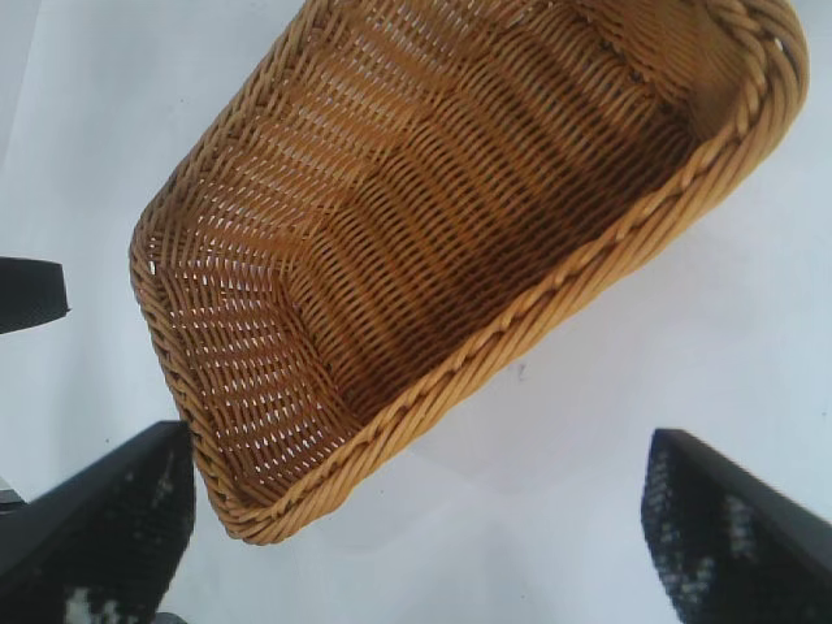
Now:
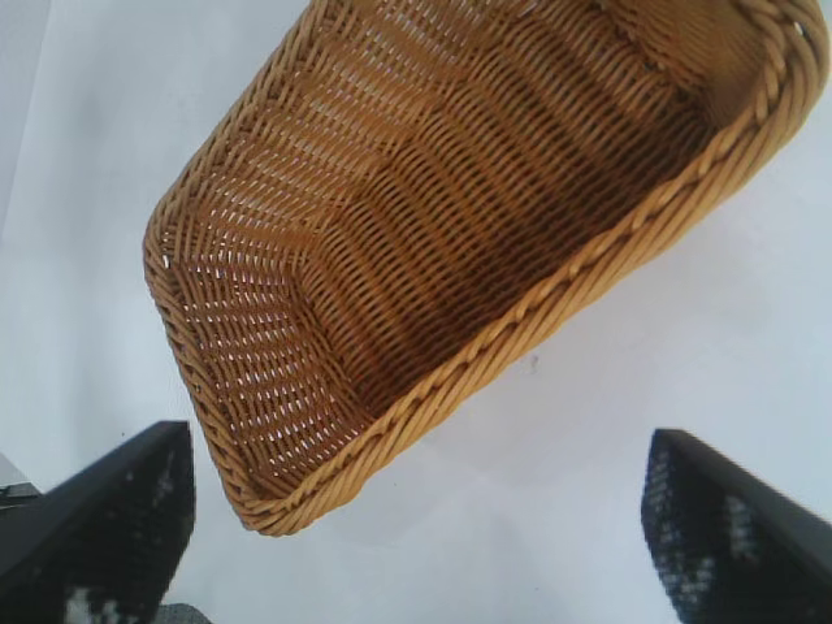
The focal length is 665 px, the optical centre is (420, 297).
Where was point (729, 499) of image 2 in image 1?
on the gripper
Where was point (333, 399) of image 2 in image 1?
[320, 406]
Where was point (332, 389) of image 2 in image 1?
[318, 396]
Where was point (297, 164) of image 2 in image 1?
[285, 171]
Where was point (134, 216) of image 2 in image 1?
[120, 222]
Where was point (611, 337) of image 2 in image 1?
[597, 344]
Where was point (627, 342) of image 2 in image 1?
[613, 349]
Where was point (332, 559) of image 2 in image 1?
[319, 567]
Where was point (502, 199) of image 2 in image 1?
[489, 208]
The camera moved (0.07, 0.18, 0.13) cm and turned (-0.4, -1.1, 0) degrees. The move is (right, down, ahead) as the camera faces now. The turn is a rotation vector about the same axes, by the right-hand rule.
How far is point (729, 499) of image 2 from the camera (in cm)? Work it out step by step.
In image 1: it moves with the camera, so can't triangulate
Depth by eye: about 9.3 cm
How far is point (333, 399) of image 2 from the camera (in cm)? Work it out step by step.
In image 1: (320, 406)
Lens distortion: small
With the camera's turn undone = (320, 406) rotated by (0.4, 1.1, 0) degrees = (333, 401)
Parallax in y = 401 - 399 = 2 px, too small to triangulate
Depth by eye: about 35.8 cm
